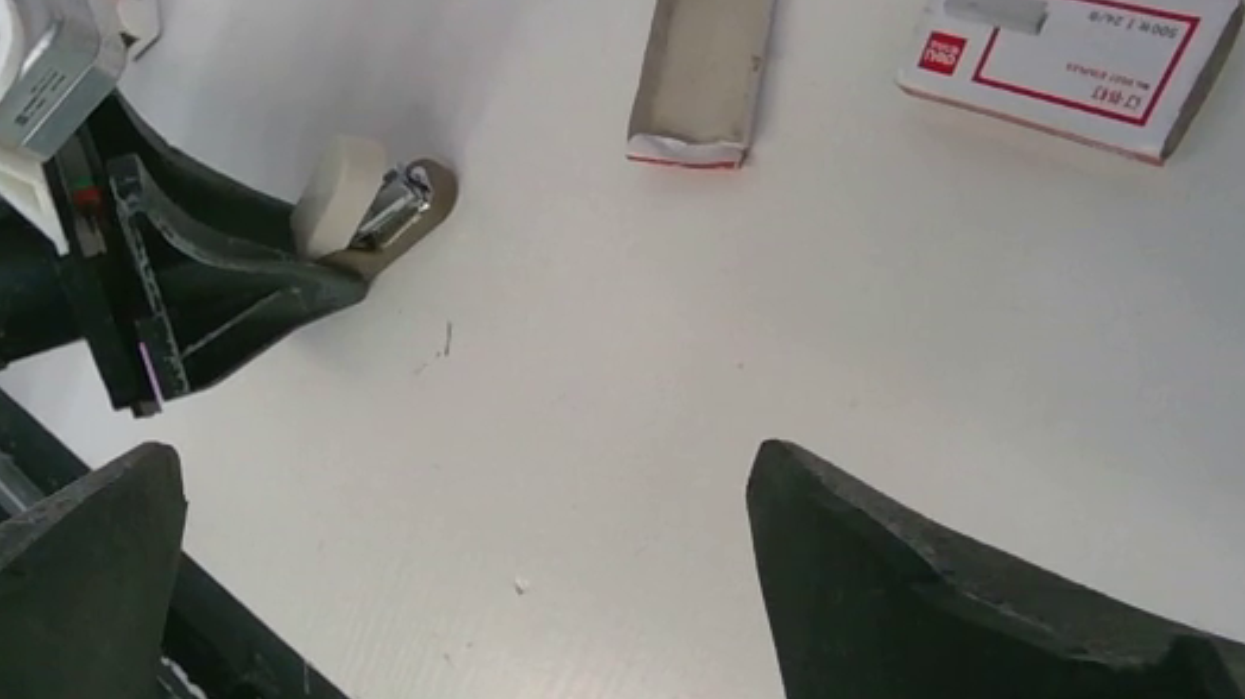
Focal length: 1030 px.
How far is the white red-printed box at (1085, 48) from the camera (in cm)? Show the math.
Real span ≈ 6.9 cm
Opposite edges: (926, 3), (1209, 84)
Span in the image = √((1209 − 926)² + (84 − 3)²) = 294 px
Distance = focal length × real span / span in the image = 1030 × 6.9 / 294 = 24.2 cm
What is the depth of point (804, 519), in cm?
12.4
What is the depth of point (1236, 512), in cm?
22.1
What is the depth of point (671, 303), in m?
0.32
